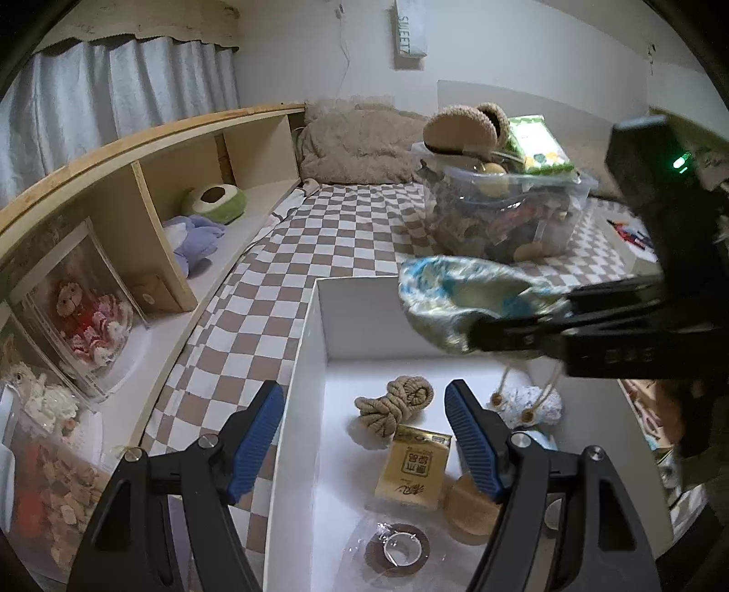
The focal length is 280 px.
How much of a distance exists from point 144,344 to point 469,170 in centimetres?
57.9

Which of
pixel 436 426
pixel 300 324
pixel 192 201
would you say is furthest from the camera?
pixel 192 201

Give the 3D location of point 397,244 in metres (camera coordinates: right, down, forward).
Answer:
(0.074, -0.141, 0.568)

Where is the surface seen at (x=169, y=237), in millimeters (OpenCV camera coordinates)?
(-374, -147, 438)

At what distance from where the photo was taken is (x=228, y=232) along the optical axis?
0.59m

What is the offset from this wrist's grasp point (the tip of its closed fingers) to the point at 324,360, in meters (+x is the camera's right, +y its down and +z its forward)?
(-0.041, 0.018, 0.174)

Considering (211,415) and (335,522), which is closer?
(335,522)

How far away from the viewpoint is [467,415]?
0.09m

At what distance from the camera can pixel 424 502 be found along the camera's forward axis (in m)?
0.18

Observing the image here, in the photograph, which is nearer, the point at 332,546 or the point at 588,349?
the point at 588,349

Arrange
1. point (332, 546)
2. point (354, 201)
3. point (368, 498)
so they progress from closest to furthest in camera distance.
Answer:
point (332, 546) < point (368, 498) < point (354, 201)

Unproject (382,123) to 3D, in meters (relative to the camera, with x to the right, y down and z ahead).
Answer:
(0.071, -0.662, 0.816)

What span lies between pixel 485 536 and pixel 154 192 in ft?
2.82

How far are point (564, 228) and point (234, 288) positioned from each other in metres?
0.69

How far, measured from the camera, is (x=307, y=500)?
0.19 metres

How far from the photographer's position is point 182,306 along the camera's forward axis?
378 mm

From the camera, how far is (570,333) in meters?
0.09

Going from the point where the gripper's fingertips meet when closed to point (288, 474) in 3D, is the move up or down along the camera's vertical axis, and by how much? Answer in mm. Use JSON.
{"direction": "down", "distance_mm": 62}

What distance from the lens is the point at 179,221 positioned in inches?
19.23

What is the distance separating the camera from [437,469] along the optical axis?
205 millimetres

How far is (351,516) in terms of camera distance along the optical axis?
0.647 ft

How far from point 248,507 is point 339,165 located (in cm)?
92.5

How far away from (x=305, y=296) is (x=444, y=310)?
1.057 ft

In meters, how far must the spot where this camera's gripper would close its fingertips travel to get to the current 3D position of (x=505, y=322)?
0.08

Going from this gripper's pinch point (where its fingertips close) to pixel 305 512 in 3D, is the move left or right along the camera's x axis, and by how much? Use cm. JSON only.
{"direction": "left", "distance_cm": 4.3}

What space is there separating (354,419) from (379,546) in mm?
141
